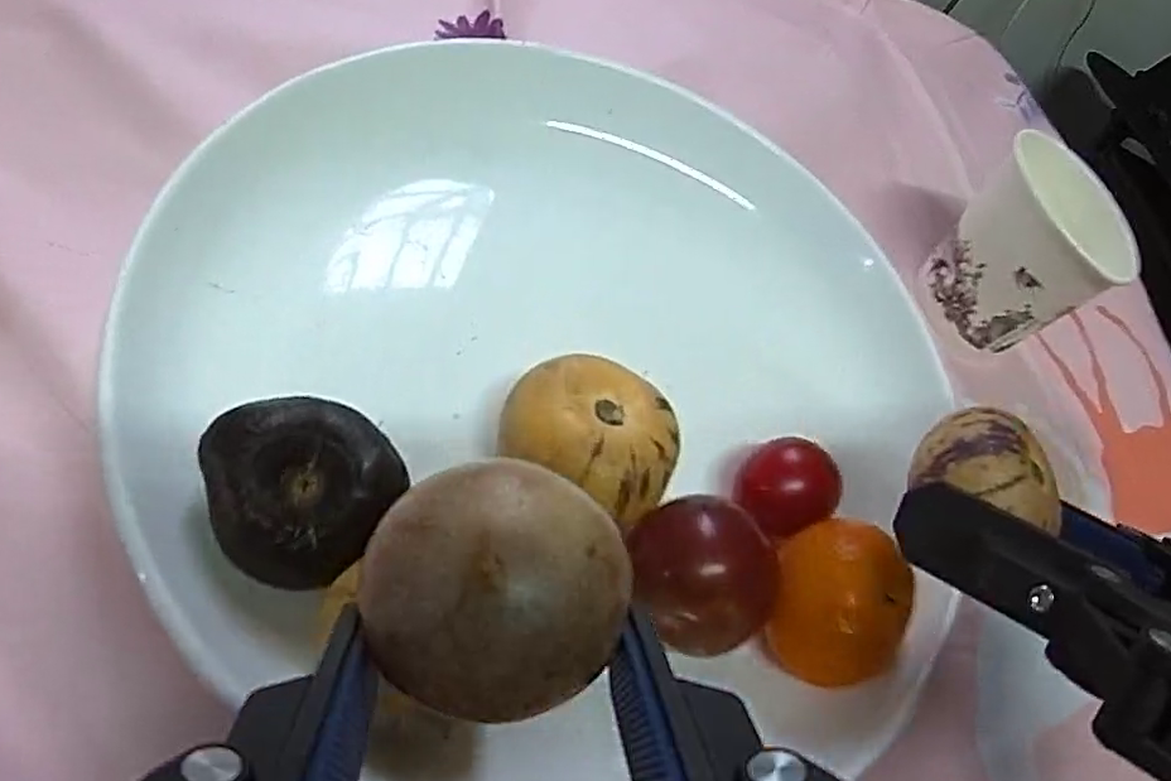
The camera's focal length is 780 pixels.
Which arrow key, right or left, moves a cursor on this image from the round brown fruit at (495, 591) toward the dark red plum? right
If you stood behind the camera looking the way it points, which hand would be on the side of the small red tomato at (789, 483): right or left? right
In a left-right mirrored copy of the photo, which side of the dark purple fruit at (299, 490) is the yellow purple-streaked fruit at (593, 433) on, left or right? left
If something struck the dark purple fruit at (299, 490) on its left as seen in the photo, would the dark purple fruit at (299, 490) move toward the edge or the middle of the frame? the middle
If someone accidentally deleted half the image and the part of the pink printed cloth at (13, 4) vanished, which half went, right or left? left
